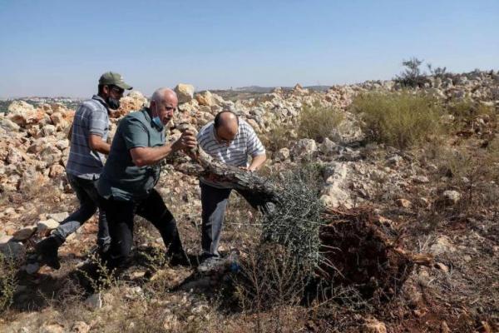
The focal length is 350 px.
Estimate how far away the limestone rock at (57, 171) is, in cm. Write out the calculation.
Edges: (49, 169), (64, 169)
Real size ≈ 23.9 cm
Apparent size = 64 - 49 = 15 px
Distance from the camera = focal length · real size / apparent size = 350 · 23.9 / 15 = 557.7 cm
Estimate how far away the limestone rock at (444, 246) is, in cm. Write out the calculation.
Edges: (429, 249), (456, 249)
Real size ≈ 25.0 cm
Apparent size = 456 - 429 = 27 px
Distance from the camera = focal length · real size / apparent size = 350 · 25.0 / 27 = 324.1 cm
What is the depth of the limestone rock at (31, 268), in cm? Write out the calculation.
Edges: (24, 268), (40, 268)
Real size ≈ 14.4 cm
Apparent size = 40 - 24 = 16 px
Distance from the camera = focal length · real size / apparent size = 350 · 14.4 / 16 = 315.0 cm
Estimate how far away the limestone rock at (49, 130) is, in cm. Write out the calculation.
Edges: (41, 130), (56, 130)
Real size ≈ 28.1 cm
Apparent size = 56 - 41 = 15 px
Distance from the camera = focal length · real size / apparent size = 350 · 28.1 / 15 = 655.7 cm
